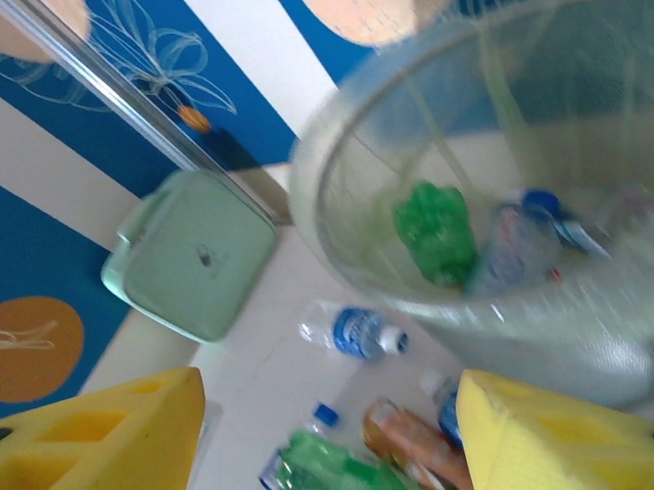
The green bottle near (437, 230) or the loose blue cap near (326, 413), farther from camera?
the loose blue cap
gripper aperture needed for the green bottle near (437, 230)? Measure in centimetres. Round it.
6 cm
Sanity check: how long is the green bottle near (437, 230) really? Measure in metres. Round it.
0.10 m
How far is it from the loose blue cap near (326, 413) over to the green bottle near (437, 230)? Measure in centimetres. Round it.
29 cm
